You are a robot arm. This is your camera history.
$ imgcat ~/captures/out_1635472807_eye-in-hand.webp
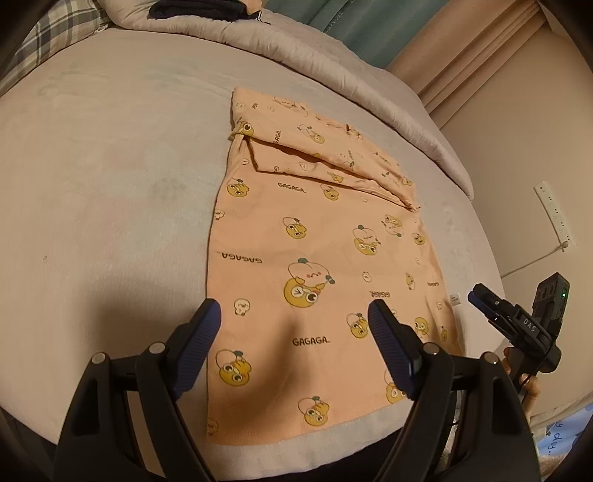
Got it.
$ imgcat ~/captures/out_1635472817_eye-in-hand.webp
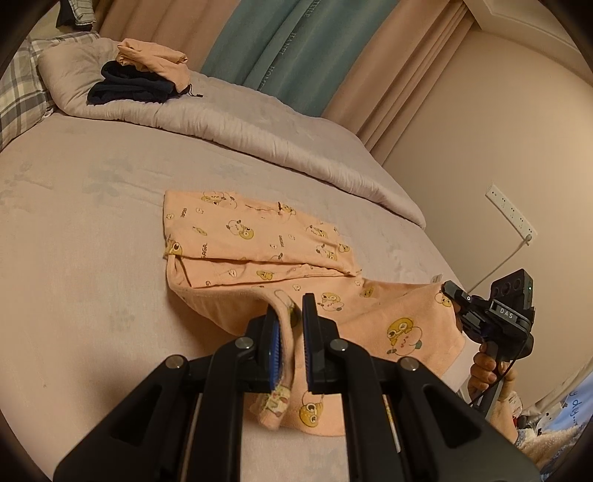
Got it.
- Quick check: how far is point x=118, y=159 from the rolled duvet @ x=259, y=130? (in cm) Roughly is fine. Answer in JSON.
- {"value_cm": 39}
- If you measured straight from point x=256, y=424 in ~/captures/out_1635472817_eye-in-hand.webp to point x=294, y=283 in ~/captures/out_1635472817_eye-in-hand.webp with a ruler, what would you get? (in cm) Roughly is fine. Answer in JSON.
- {"value_cm": 21}
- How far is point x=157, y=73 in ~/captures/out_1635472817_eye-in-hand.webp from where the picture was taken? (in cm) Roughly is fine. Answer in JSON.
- {"value_cm": 38}
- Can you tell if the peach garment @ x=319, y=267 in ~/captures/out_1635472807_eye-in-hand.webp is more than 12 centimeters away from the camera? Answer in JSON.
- {"value": true}
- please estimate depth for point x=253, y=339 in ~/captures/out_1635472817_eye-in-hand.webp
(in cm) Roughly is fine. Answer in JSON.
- {"value_cm": 8}
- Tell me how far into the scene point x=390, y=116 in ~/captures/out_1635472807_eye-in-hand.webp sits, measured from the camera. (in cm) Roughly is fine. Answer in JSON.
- {"value_cm": 57}
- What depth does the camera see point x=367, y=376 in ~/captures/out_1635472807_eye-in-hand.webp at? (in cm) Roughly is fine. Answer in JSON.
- {"value_cm": 17}
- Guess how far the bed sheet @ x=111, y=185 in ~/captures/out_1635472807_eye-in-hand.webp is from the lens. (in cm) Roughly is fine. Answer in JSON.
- {"value_cm": 14}
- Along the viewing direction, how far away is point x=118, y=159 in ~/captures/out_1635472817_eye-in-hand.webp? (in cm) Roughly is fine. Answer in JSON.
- {"value_cm": 32}
